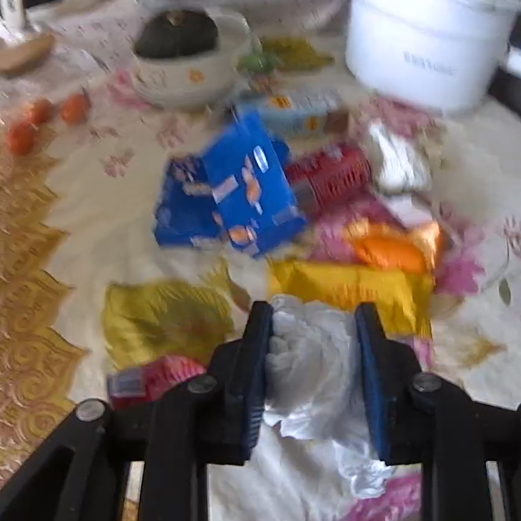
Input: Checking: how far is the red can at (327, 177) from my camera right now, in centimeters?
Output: 29 centimeters
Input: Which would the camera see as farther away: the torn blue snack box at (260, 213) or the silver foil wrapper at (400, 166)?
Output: the silver foil wrapper
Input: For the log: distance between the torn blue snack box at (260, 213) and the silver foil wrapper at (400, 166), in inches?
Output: 5 inches
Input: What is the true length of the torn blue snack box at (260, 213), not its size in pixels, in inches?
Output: 4 inches
